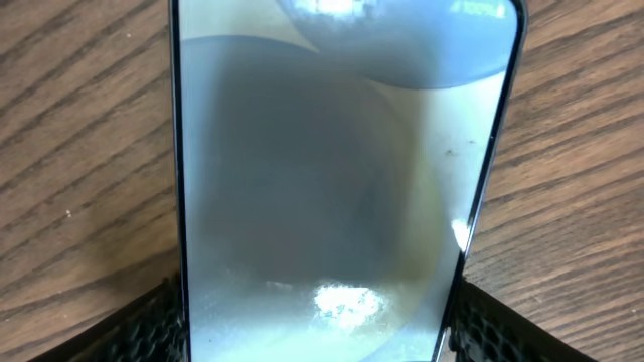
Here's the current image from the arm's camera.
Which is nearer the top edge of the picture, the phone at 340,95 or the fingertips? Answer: The phone at 340,95 is closer to the top edge than the fingertips.
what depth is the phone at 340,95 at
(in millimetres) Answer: About 75 mm.
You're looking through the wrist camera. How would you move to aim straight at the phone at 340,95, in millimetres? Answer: The move is 5 mm right and 57 mm up.
